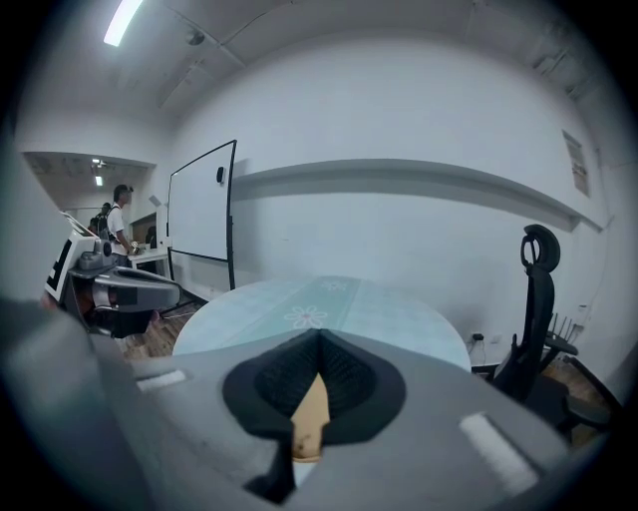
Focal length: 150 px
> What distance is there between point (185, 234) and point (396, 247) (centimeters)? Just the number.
183.2
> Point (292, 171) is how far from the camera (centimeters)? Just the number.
98.5
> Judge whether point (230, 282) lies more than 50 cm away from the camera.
Yes.
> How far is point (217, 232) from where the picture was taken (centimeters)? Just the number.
100.5
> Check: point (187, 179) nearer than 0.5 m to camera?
No.
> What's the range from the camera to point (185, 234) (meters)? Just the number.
1.178
